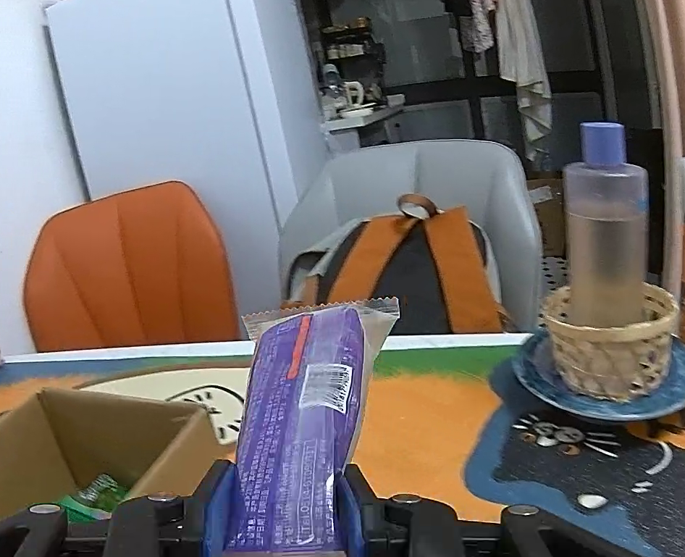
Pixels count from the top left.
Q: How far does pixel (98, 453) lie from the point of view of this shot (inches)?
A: 13.6 inches.
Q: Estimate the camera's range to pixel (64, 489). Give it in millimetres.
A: I'd estimate 355 millimetres.
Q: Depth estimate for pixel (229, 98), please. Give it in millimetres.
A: That's 1122 millimetres.
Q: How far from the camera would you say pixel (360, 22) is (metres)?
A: 2.937 metres or so.
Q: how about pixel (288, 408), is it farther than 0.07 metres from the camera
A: yes
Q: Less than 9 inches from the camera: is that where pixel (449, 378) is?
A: no
